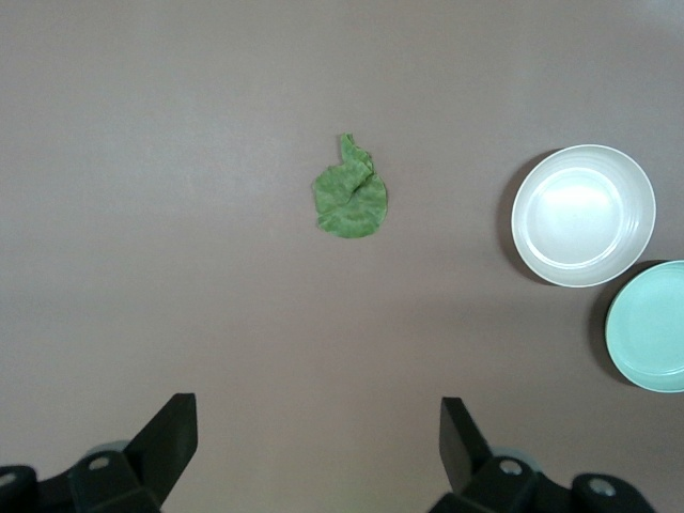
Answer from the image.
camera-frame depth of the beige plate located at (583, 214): 58cm
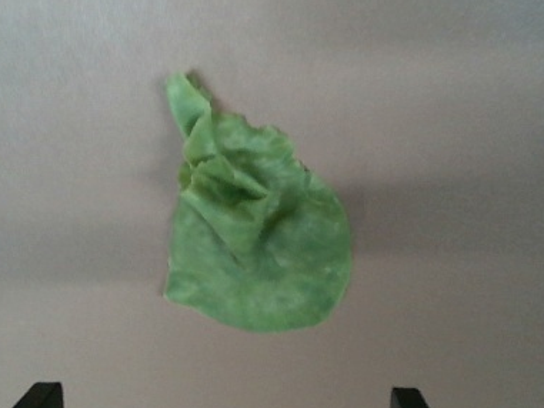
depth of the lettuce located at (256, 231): 26cm
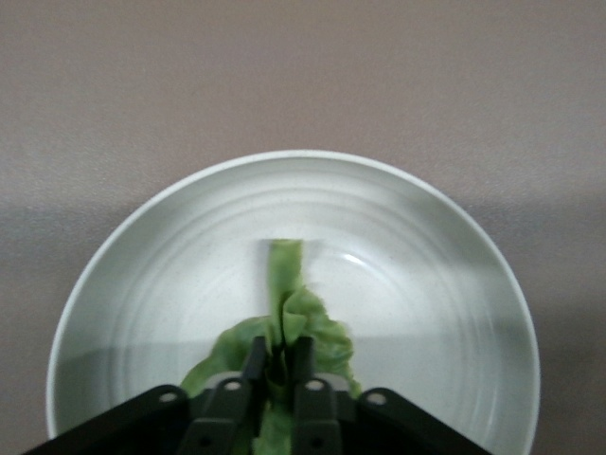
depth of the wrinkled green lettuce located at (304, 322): 15cm
